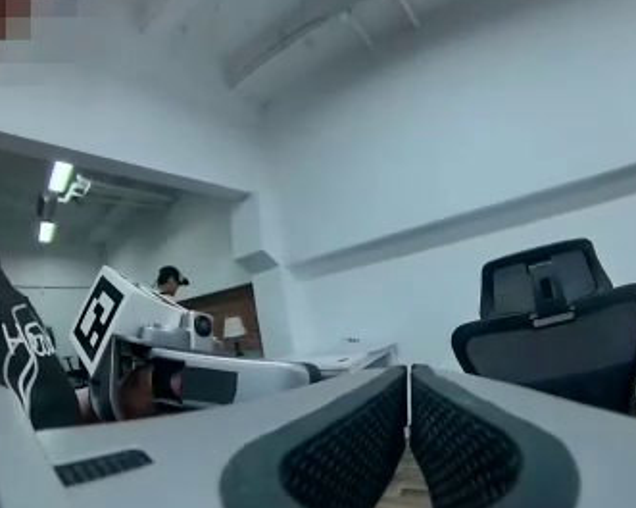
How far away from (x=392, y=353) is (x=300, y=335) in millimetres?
775

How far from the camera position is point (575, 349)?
49.3 centimetres

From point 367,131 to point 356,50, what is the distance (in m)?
0.767

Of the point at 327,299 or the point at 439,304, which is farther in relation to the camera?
the point at 327,299

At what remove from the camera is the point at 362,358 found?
1684 mm

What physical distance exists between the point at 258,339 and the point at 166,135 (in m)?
1.751

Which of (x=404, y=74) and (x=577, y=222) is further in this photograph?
(x=404, y=74)

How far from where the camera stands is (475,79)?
1.443 metres

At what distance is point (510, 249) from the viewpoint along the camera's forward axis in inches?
56.44

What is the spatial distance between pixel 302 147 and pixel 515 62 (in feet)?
5.625

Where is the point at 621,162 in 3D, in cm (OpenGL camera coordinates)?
(156.0, 46.3, -92.6)

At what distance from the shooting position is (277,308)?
2433 millimetres

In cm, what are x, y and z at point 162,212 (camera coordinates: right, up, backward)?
(-211.4, 50.8, -393.2)

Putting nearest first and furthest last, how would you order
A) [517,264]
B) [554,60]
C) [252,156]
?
[517,264] < [554,60] < [252,156]

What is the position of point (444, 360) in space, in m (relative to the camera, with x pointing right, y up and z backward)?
(0.784, -0.719, -1.726)

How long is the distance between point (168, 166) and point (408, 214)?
1618 mm

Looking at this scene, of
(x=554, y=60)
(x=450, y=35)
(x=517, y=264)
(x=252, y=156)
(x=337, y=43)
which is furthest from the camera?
(x=252, y=156)

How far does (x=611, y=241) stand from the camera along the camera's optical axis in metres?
1.041

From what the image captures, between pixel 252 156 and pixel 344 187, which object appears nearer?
pixel 344 187

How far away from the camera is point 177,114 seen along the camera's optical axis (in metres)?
1.992

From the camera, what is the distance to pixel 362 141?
197.3 cm

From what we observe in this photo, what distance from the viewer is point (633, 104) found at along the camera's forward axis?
0.840 m

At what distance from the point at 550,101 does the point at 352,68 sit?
1509 mm
